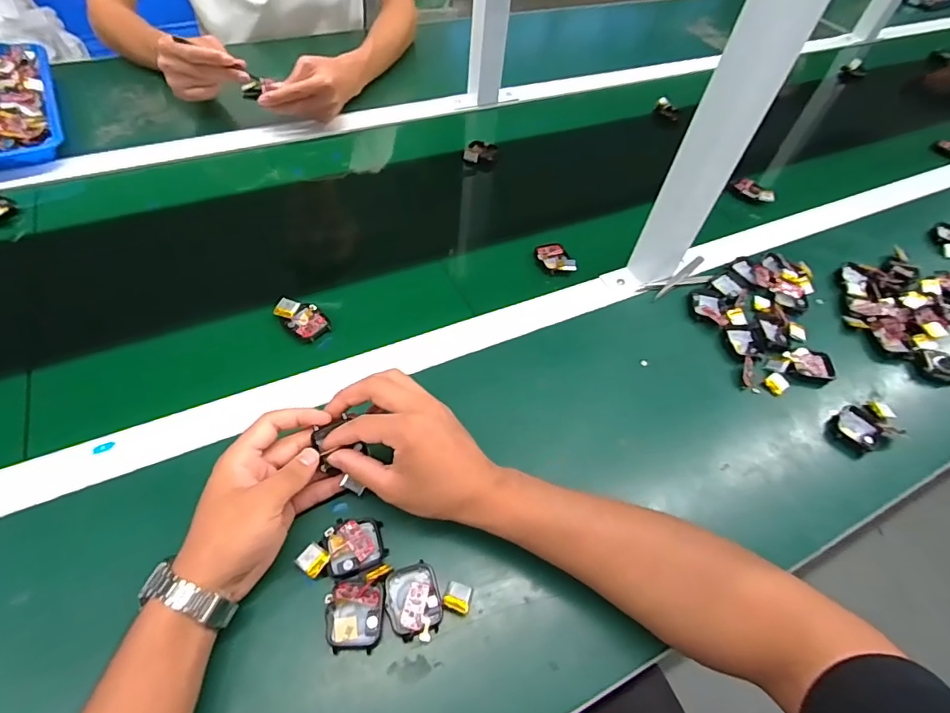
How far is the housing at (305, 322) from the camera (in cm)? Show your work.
Endpoints: (281, 297), (320, 336)
Actual size ~ 5.7 cm
Size in pixels = sqrt((320 - 281)**2 + (336 - 297)**2) = 55 px
Focal length ~ 490 px
Depth = focal length * actual size / size in pixels = 490 * 5.7 / 55 = 50.8 cm
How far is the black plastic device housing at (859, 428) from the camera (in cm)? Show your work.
Endpoints: (839, 410), (884, 447)
Actual size ~ 5.7 cm
Size in pixels = sqrt((884 - 839)**2 + (447 - 410)**2) = 58 px
Depth = focal length * actual size / size in pixels = 490 * 5.7 / 58 = 48.2 cm
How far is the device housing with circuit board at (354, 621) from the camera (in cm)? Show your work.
Endpoints: (354, 580), (354, 649)
Actual size ~ 4.8 cm
Size in pixels = 649 - 580 = 69 px
Depth = focal length * actual size / size in pixels = 490 * 4.8 / 69 = 34.1 cm
